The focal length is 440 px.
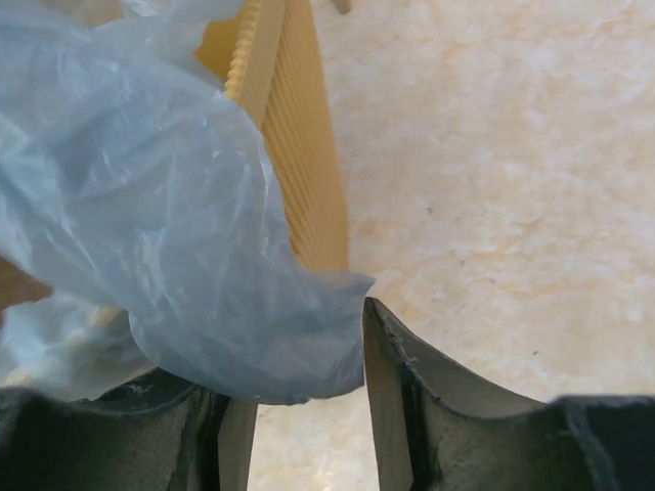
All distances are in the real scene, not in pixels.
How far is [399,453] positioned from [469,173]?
1.189ft

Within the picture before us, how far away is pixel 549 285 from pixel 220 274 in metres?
0.34

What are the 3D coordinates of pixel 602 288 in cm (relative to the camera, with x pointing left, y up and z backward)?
(-22.0, -3.5, -35.2)

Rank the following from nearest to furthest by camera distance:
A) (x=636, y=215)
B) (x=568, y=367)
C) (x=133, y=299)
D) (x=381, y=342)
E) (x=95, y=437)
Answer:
(x=95, y=437) < (x=133, y=299) < (x=381, y=342) < (x=568, y=367) < (x=636, y=215)

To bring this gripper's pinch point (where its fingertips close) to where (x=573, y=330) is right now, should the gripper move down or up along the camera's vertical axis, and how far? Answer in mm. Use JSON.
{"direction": "down", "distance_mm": 46}

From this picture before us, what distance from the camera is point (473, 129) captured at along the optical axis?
1.381 ft

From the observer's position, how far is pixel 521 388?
0.34 meters

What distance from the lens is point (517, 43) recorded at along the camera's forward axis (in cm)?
44.5

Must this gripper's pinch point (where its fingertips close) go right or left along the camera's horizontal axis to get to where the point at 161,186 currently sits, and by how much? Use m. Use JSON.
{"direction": "left", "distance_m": 0.030}

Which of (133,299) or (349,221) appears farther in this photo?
(349,221)

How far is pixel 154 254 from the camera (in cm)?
8.8

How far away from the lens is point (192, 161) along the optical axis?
0.09 m

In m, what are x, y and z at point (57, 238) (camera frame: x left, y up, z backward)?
(0.055, 0.001, -0.090)

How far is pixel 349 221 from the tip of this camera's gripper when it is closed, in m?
0.27

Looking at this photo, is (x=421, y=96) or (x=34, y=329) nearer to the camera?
(x=34, y=329)

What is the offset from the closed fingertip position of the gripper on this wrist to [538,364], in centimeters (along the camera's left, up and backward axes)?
(-16.9, -7.1, -19.3)

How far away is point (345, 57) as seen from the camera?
0.48 m

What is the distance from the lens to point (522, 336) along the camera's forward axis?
13.83 inches

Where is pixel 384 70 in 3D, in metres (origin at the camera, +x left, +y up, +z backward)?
(-0.059, 0.183, -0.462)

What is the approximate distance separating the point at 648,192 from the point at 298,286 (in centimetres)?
38.7

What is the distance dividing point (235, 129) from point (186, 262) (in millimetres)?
32

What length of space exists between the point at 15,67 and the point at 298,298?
7.9cm

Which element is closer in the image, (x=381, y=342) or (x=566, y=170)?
(x=381, y=342)

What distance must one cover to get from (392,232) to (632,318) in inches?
7.90

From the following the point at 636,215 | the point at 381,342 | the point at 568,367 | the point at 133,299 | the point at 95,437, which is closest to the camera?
the point at 95,437

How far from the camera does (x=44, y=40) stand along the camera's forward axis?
9.5 centimetres

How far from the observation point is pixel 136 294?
0.288 feet
